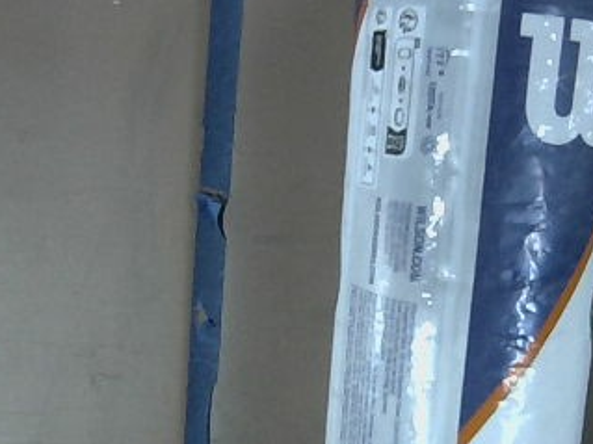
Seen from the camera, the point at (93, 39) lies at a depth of 10.8 in.
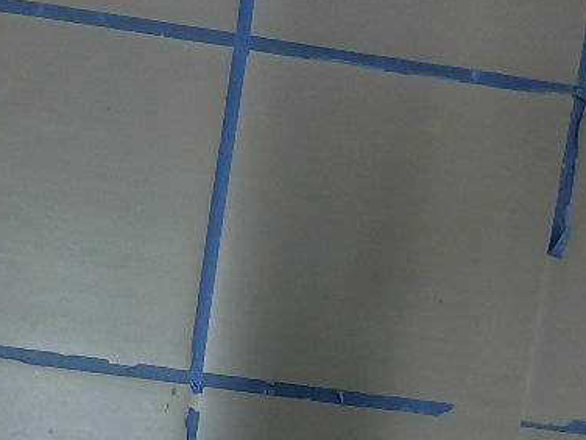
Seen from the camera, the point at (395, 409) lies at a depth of 20.3 in.
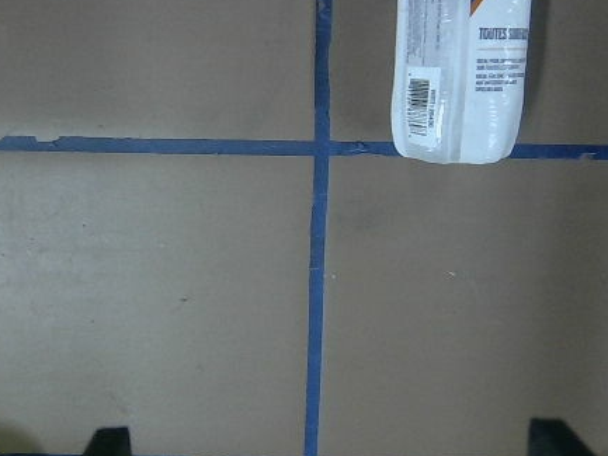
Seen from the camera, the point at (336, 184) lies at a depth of 17.3 in.
